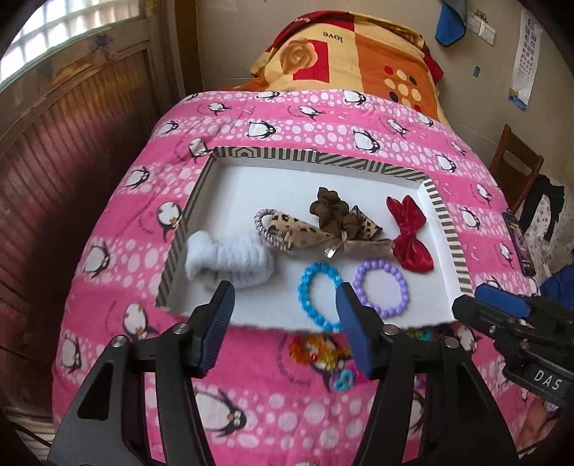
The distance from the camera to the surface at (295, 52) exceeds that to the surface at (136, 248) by 200 mm.
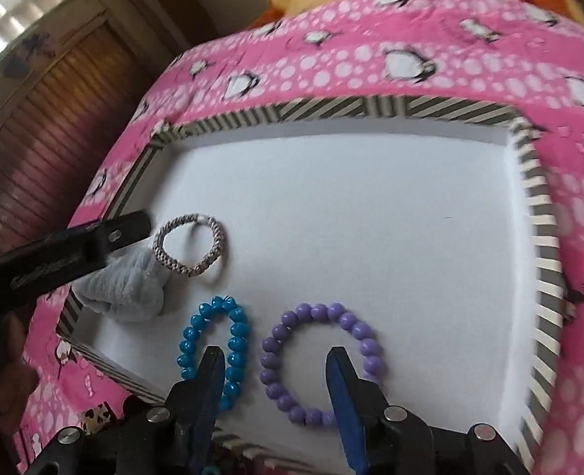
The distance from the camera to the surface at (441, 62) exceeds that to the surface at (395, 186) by 43 mm.
